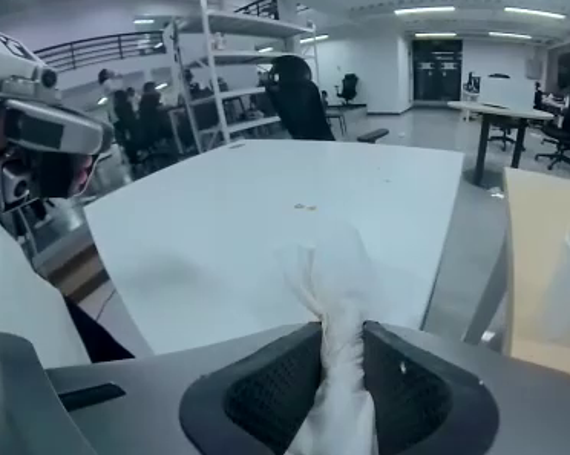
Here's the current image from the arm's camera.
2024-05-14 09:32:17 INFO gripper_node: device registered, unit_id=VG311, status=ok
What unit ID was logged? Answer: The logged unit ID is VG311.
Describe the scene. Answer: A gripper holds a twisted, thin white material in front of a white table in a large open office or lab. Behind the table are a black office chair and a white shelving unit, with people on the left. More tables and chairs stand on the right under bright ceiling lights.
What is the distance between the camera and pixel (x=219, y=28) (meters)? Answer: That's 2.20 m.
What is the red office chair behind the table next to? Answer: The chair behind the table is black, not red, and it's next to a white shelving unit.
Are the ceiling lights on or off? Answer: On
